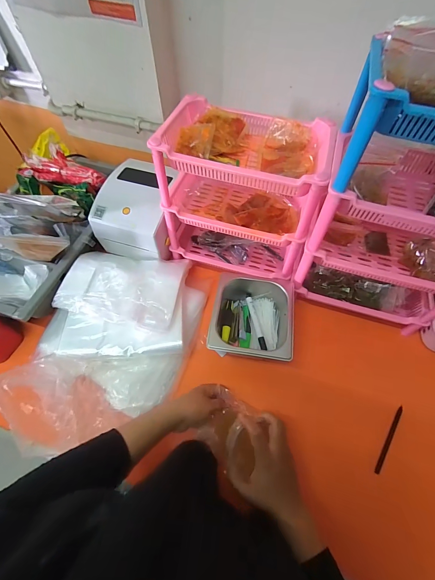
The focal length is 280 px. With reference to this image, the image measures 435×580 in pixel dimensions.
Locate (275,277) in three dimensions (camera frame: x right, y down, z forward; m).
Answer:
(0.139, -0.030, 0.657)

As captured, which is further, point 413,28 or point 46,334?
point 46,334

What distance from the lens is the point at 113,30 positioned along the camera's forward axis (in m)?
0.542

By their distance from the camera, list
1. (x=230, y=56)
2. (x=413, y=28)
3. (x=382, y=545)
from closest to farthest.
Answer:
(x=413, y=28) → (x=230, y=56) → (x=382, y=545)

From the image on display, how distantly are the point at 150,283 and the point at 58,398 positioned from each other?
267mm

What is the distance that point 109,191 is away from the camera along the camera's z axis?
0.639m

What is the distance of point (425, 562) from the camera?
62.1 cm

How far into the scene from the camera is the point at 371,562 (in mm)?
668

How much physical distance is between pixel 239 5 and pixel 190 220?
1.480 feet

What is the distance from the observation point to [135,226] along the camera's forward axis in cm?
63.7

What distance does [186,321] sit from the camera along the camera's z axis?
0.637 m

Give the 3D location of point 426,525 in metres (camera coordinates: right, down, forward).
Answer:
(0.466, 0.521, 0.639)

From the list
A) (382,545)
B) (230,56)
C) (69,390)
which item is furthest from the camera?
(382,545)

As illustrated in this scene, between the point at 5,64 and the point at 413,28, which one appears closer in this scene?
the point at 413,28

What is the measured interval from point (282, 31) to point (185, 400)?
75.8 centimetres

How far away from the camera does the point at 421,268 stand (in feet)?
1.750

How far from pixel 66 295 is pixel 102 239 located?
0.562 ft

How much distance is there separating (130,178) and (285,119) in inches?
15.03

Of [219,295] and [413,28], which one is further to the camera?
[219,295]

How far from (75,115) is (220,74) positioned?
394 mm

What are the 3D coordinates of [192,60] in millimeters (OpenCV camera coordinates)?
(-56, -525, 610)

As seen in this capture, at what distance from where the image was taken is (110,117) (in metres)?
0.697

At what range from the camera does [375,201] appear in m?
0.435
